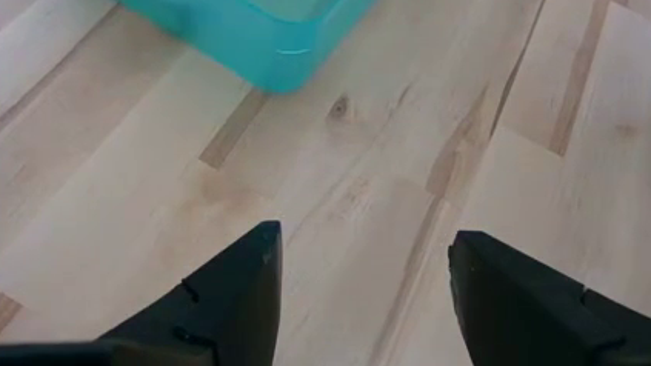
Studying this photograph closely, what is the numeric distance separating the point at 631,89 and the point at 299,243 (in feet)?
0.803

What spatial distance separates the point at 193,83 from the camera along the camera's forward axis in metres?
0.268

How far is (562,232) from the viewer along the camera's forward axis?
26.7cm

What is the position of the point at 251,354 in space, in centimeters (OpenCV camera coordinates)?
(-1.2, 2.7, 7.9)

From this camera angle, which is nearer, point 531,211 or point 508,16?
point 531,211

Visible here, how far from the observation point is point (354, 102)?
0.281 m

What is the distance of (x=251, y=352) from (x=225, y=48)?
0.684 ft

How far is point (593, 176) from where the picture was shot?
0.939 feet

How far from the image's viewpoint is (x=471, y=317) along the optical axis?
0.095 metres

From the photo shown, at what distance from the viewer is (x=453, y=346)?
9.10 inches

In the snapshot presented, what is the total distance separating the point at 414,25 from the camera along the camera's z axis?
1.028 ft

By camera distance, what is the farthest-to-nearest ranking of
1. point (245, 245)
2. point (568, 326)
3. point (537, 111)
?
1. point (537, 111)
2. point (245, 245)
3. point (568, 326)

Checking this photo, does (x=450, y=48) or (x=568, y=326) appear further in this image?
(x=450, y=48)

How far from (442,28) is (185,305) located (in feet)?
0.949

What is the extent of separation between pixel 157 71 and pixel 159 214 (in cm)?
8.3

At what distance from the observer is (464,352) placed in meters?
0.231

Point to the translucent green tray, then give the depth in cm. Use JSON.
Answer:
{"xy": [277, 23], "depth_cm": 21.6}

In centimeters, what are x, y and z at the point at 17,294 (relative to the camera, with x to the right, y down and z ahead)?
(-13.0, 4.7, 21.0)
